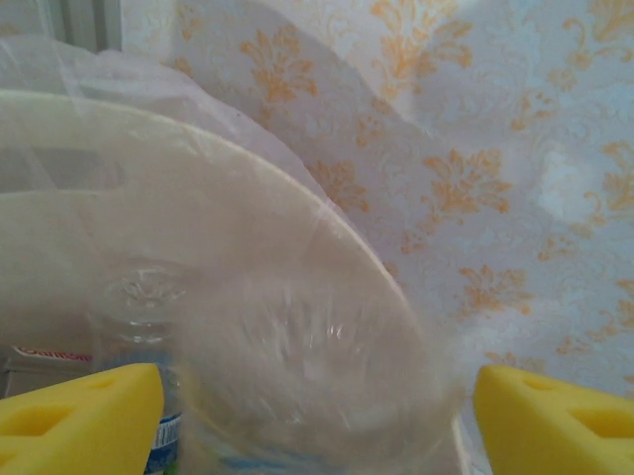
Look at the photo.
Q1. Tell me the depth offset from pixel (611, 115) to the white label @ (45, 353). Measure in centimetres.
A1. 6.0

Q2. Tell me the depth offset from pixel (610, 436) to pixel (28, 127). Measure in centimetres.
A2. 9.0

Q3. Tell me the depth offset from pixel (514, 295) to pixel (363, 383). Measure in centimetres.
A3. -11.4

